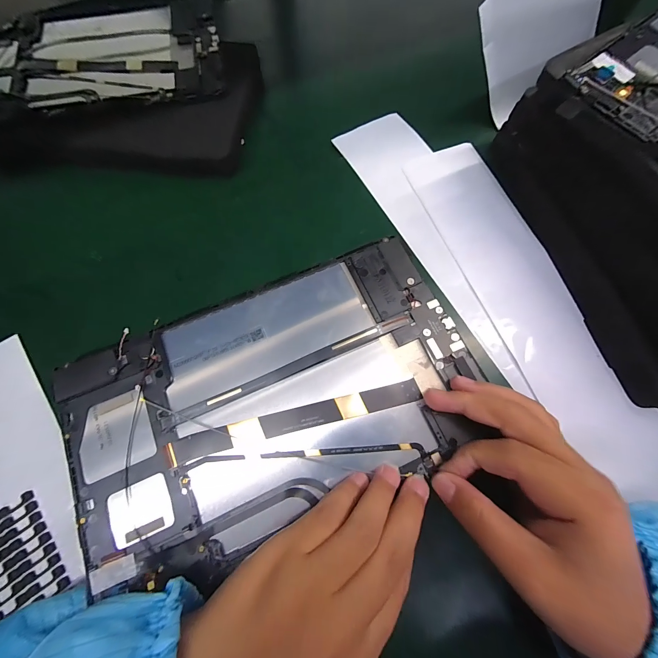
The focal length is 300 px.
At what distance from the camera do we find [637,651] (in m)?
0.114

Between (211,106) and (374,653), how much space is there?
384 mm

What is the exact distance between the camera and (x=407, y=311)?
19.5 centimetres

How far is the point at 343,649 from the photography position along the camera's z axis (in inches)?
4.28

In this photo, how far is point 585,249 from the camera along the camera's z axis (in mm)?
209

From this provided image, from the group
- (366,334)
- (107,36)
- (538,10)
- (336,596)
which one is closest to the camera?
(336,596)

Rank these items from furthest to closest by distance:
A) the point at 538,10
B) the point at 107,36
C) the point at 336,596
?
the point at 107,36 > the point at 538,10 > the point at 336,596

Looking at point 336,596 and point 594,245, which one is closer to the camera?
point 336,596

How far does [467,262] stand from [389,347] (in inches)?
4.12

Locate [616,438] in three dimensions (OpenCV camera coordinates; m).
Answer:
(0.194, 0.073, 0.200)

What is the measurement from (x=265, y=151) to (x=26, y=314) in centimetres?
24.0

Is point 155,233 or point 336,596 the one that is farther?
point 155,233

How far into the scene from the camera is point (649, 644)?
4.47 inches

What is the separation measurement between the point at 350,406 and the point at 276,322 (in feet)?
0.235

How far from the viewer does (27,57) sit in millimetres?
286

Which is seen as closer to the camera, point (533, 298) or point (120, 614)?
point (120, 614)

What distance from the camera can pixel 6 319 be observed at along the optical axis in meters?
0.225

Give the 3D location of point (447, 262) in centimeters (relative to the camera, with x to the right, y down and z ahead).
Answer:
(9.4, -5.3, 23.4)

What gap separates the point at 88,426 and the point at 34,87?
329 millimetres

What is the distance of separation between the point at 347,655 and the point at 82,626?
10.3cm

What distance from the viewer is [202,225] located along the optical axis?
261 millimetres

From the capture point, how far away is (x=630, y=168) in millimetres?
164

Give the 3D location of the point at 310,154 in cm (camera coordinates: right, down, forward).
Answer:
(-1.7, -16.4, 27.8)
